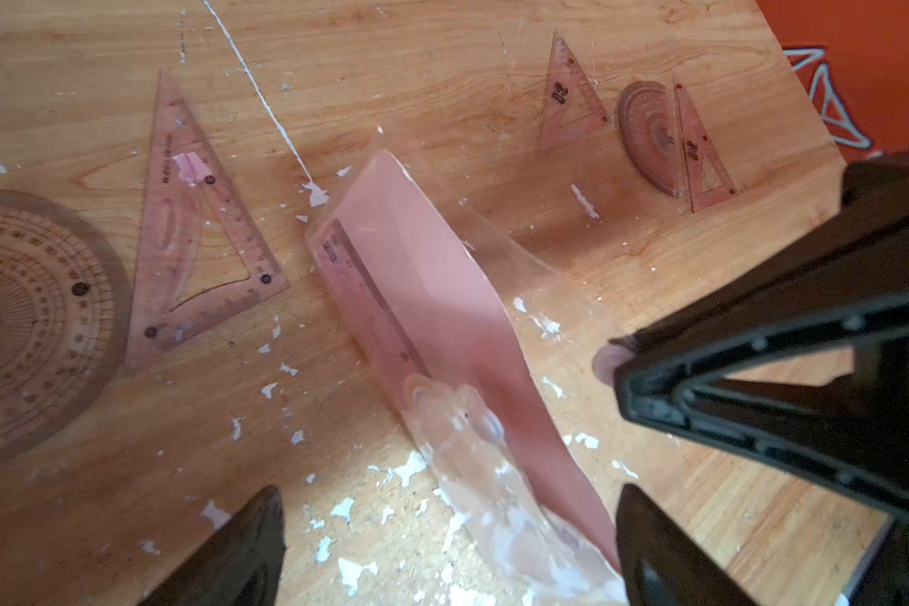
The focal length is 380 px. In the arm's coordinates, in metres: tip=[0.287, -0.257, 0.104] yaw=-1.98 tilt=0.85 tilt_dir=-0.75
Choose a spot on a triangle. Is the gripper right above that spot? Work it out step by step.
Triangle: pixel (190, 194)
Going straight down, the gripper lands at: (379, 468)
Error right in the picture ~ -0.093 m
Error up in the picture ~ 0.111 m
Picture right, in the arm's axes = (cos(yaw), sin(yaw)) = (cos(-1.98), sin(-1.98)) = (-0.398, -0.917)
Picture up, in the arm's axes = (-sin(yaw), cos(yaw)) = (0.917, -0.398)
Move = error right * picture right + error up * picture up = -0.093 * (-0.398, -0.917) + 0.111 * (0.917, -0.398) = (0.139, 0.041) m
Target = tip + move = (0.287, -0.257) + (0.139, 0.041) = (0.426, -0.216) m
Distance to move = sqrt(0.139**2 + 0.041**2) = 0.145 m
Lined up (within 0.02 m)? 0.145 >= 0.02, so no
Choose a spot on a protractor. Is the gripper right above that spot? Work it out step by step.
Protractor: pixel (20, 273)
Going straight down, the gripper lands at: (379, 468)
Error right in the picture ~ -0.143 m
Error up in the picture ~ 0.070 m
Picture right, in the arm's axes = (cos(yaw), sin(yaw)) = (cos(-1.98), sin(-1.98)) = (-0.398, -0.917)
Picture up, in the arm's axes = (-sin(yaw), cos(yaw)) = (0.917, -0.398)
Move = error right * picture right + error up * picture up = -0.143 * (-0.398, -0.917) + 0.070 * (0.917, -0.398) = (0.121, 0.103) m
Target = tip + move = (0.287, -0.257) + (0.121, 0.103) = (0.408, -0.154) m
Distance to move = sqrt(0.121**2 + 0.103**2) = 0.159 m
Lined up (within 0.02 m)? 0.159 >= 0.02, so no
